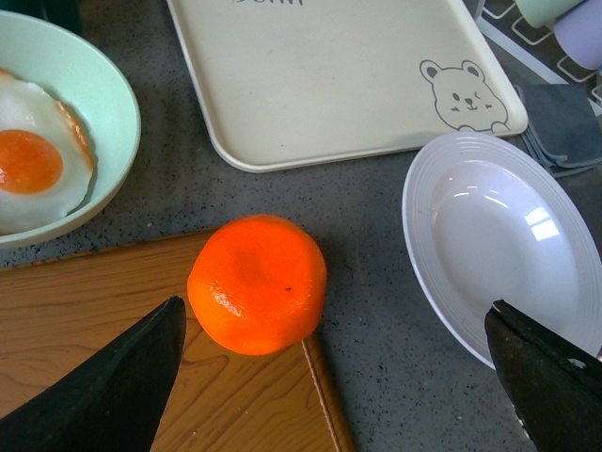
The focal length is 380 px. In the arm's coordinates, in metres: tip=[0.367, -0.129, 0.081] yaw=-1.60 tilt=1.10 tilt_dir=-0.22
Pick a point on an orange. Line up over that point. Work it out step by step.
Orange: at (258, 275)
Where the gripper would land: (222, 385)
Gap right in the picture ≈ -0.002 m
Gap up in the picture ≈ 0.040 m
Picture right, in the arm's axes = (cos(yaw), sin(yaw)) = (cos(-1.60), sin(-1.60)) = (-0.029, -1.000)
Picture up, in the arm's axes = (-sin(yaw), cos(yaw)) = (1.000, -0.029)
Move = gap right × picture right + gap up × picture up = -0.002 × (-0.029, -1.000) + 0.040 × (1.000, -0.029) = (0.040, 0.001) m
Goal = tip + move = (0.367, -0.129) + (0.040, 0.001) = (0.407, -0.128) m
Length of the move = √(0.040² + 0.001²) = 0.040 m
Lined up already (within 0.02 m)? 0.040 ≥ 0.02, so no
